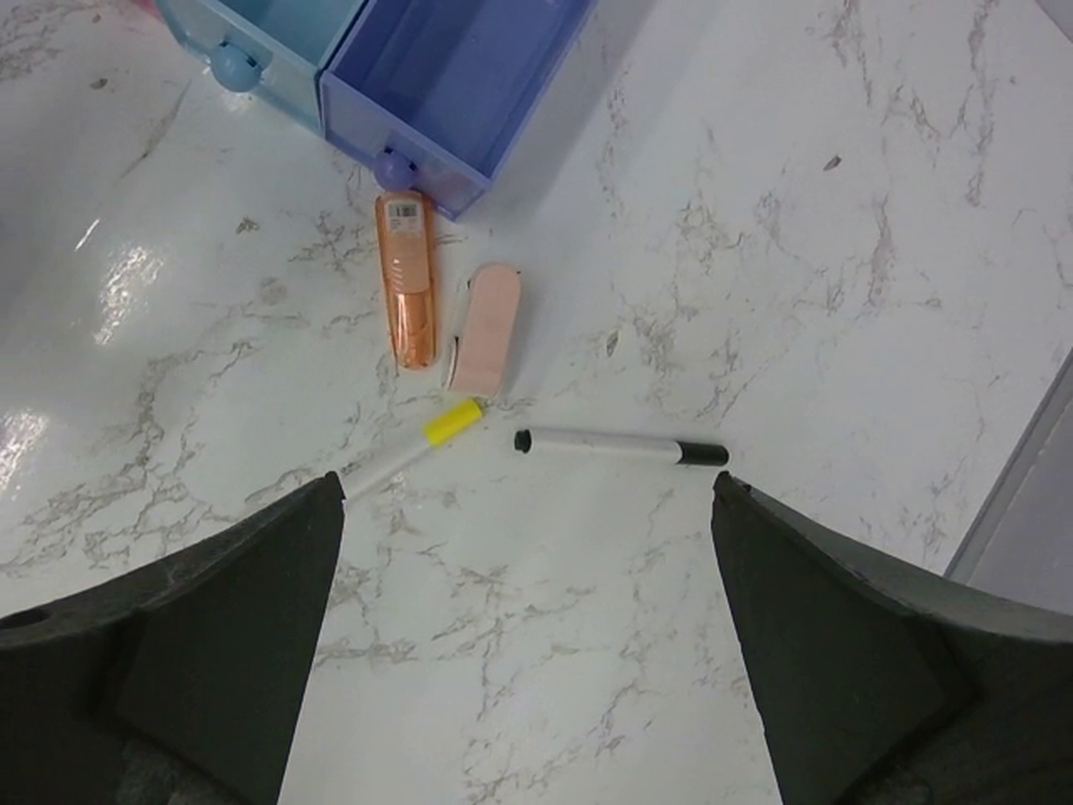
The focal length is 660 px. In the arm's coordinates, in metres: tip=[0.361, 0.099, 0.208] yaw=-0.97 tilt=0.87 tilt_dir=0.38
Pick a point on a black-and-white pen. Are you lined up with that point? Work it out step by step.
Black-and-white pen: at (668, 451)
Spot straight below the gripper: (434, 437)
Error right in the image ≈ 0.127 m
Error up in the image ≈ -0.011 m
Image right, in the arm's axes = (cos(yaw), sin(yaw)) = (cos(-0.97), sin(-0.97)) = (0.565, -0.825)
Image up, in the arm's axes = (-sin(yaw), cos(yaw)) = (0.825, 0.565)
Move = error right × image right + error up × image up = 0.127 × (0.565, -0.825) + (-0.011) × (0.825, 0.565) = (0.063, -0.111) m
Target = tip + move = (0.361, 0.099) + (0.063, -0.111) = (0.424, -0.012) m
Length of the move = √(0.063² + (-0.111)²) = 0.128 m
Lined up (within 0.02 m)? 0.128 ≥ 0.02, so no
